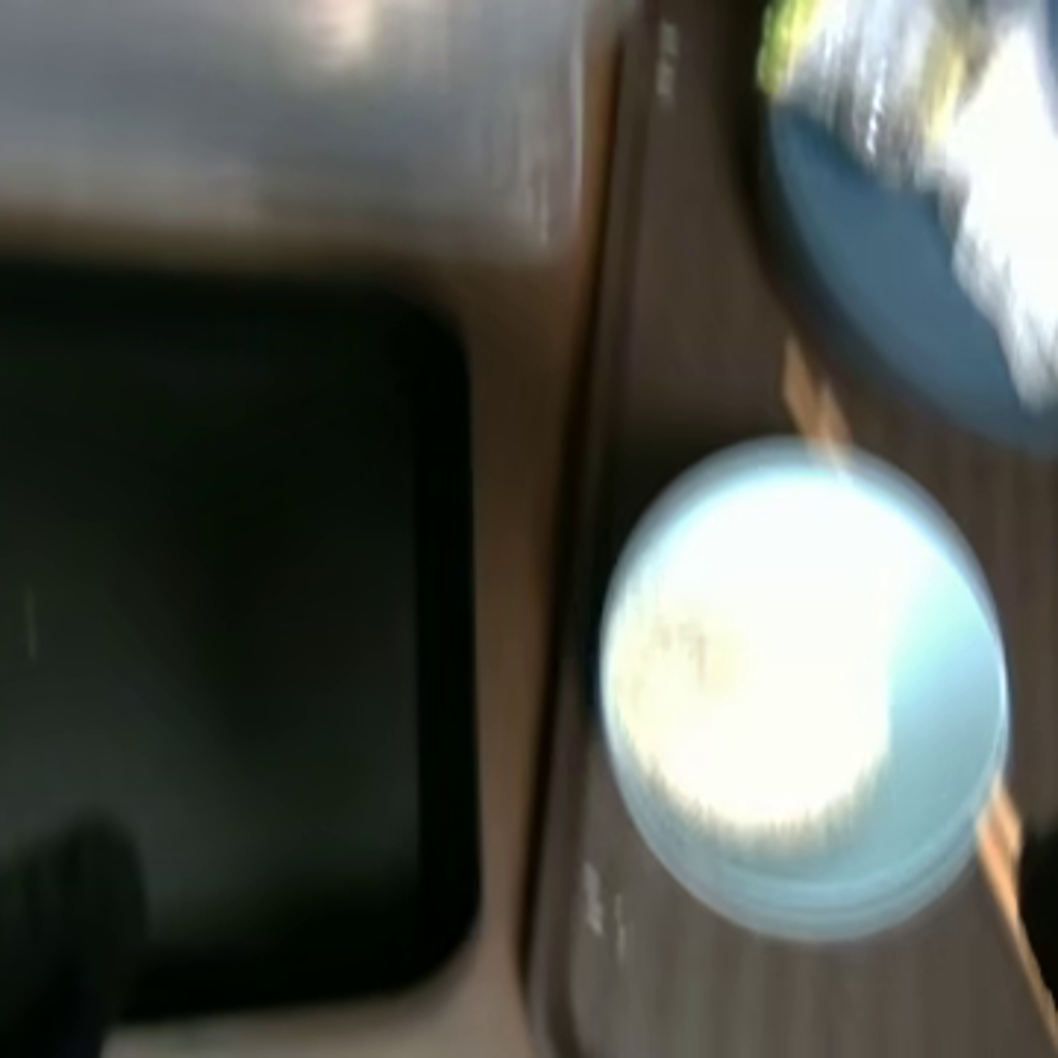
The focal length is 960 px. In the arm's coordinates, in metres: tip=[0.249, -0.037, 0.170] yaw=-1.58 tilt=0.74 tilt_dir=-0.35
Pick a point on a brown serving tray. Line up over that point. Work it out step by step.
Brown serving tray: pixel (659, 985)
Going straight down, the gripper lands at: (379, 795)
Gap right in the picture ≈ 0.082 m
Gap up in the picture ≈ -0.052 m
Picture right, in the arm's axes = (cos(yaw), sin(yaw)) = (cos(-1.58), sin(-1.58)) = (-0.009, -1.000)
Picture up, in the arm's axes = (-sin(yaw), cos(yaw)) = (1.000, -0.009)
Move = gap right · picture right + gap up · picture up = 0.082 · (-0.009, -1.000) + (-0.052) · (1.000, -0.009) = (-0.053, -0.082) m
Goal = tip + move = (0.249, -0.037) + (-0.053, -0.082) = (0.196, -0.119) m
Distance to move = √((-0.053)² + (-0.082)²) = 0.098 m
Already lined up (within 0.02 m)? 0.098 ≥ 0.02, so no
